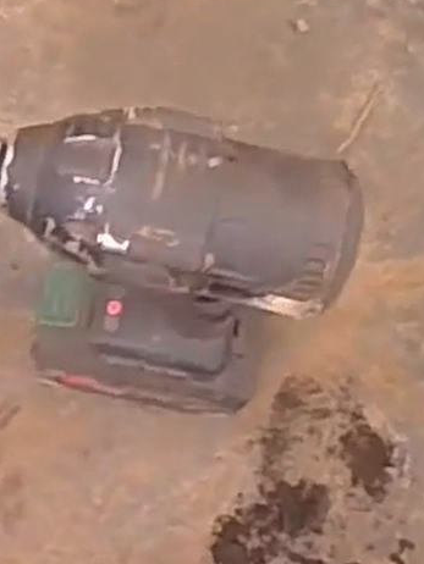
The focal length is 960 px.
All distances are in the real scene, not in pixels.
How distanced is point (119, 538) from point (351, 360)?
17.7 centimetres

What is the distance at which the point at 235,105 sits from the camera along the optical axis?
0.628m

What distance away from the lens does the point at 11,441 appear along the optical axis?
0.550m

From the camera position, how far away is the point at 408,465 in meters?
0.580

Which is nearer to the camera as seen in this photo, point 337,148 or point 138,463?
point 138,463

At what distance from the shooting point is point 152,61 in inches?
24.56

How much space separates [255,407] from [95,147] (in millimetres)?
288

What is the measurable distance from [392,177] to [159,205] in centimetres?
33.6

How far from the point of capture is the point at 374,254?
61.6cm

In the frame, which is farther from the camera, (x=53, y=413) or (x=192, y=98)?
(x=192, y=98)

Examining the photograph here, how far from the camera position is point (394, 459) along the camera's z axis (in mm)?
582

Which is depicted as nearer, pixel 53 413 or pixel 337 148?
pixel 53 413

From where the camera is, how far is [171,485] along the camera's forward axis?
556mm

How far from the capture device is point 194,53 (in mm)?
631

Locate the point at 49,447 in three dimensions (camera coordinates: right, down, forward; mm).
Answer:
(-94, 96, 552)

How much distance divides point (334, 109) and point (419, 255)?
111mm

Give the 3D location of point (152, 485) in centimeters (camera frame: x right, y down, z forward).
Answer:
(-3.5, 11.7, 55.5)

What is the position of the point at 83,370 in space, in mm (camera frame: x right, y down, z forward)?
(-67, 46, 502)

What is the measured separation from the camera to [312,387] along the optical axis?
23.07 inches

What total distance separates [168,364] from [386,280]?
195 mm

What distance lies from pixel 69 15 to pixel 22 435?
27.6 centimetres
